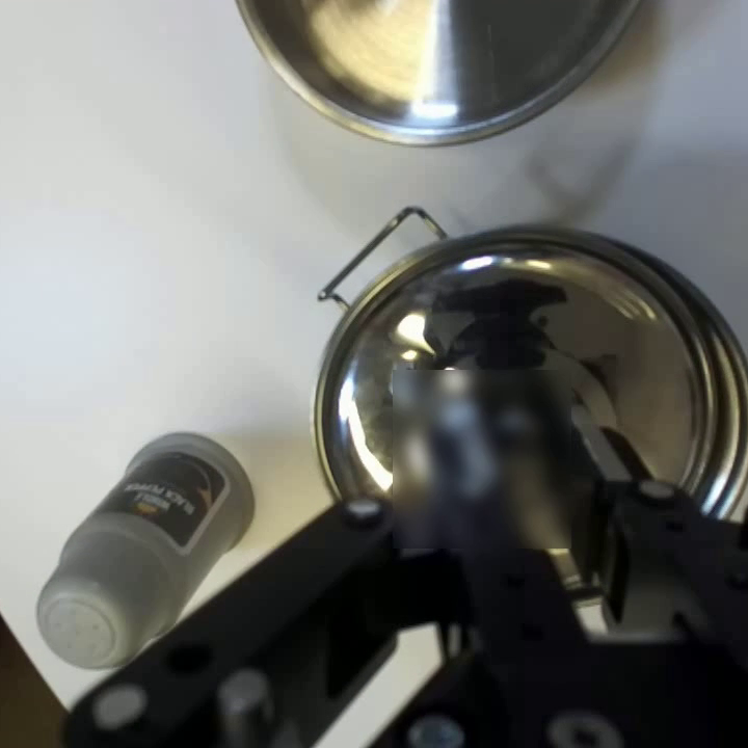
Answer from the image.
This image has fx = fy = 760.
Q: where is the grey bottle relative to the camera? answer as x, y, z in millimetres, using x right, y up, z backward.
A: (-59, -41, -222)
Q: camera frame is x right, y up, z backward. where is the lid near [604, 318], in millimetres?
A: (51, 13, -172)
